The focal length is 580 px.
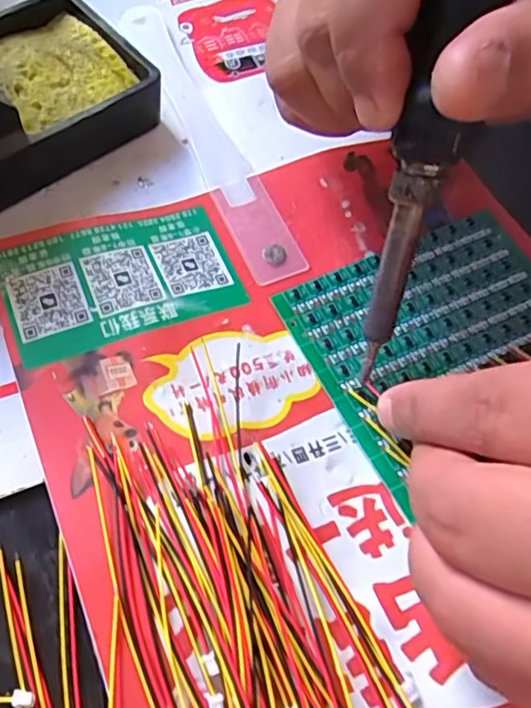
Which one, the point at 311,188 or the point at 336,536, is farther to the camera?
the point at 311,188

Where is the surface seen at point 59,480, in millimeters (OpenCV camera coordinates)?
(-60, 36, 162)

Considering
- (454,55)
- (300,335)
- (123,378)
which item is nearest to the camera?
(454,55)

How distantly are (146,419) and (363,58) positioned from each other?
11.5 cm

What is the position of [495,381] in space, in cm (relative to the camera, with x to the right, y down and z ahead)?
(4.9, 0.5, 14.8)

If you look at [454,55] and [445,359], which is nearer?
[454,55]

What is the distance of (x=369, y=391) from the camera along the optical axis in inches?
7.85

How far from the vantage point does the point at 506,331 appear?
22.1 cm

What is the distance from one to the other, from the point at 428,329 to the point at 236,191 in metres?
0.084

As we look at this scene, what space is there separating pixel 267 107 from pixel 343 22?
0.363 feet

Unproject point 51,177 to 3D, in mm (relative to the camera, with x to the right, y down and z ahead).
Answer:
(-82, -68, 205)

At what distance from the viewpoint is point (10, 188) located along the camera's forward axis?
19.3 centimetres

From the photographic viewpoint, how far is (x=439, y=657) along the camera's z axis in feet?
0.573

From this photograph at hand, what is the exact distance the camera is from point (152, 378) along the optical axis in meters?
0.182

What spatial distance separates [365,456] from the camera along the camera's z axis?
0.636 feet

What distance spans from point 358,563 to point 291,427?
0.041 meters

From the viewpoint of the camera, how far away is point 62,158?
0.202 meters

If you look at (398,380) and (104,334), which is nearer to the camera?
(104,334)

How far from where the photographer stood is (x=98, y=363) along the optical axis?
7.07 inches

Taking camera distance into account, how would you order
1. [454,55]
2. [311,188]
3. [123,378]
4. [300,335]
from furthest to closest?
1. [311,188]
2. [300,335]
3. [123,378]
4. [454,55]

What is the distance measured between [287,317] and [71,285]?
0.243 ft

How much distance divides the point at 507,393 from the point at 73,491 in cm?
11.1

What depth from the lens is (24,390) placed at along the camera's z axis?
17.0 centimetres
